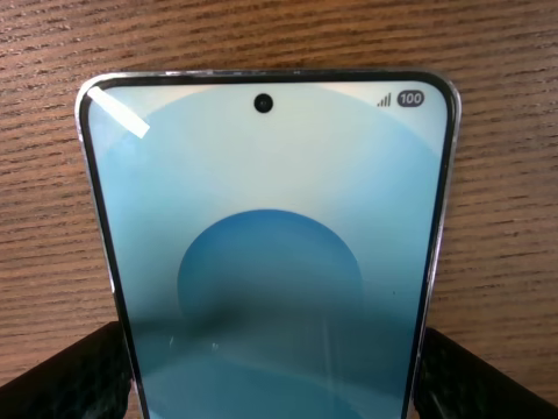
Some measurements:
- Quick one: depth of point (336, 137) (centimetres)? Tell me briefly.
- Depth: 7cm.
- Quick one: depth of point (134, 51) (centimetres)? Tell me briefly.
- Depth: 7cm.
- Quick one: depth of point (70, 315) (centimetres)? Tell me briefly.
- Depth: 10cm.
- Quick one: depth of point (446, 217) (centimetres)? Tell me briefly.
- Depth: 9cm.
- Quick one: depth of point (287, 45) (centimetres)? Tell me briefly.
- Depth: 7cm.
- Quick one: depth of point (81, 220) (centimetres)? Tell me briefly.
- Depth: 9cm.
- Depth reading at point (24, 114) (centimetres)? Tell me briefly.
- Somewhere near 8cm.
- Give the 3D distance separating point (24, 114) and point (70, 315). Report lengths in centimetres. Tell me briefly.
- About 5cm apart.
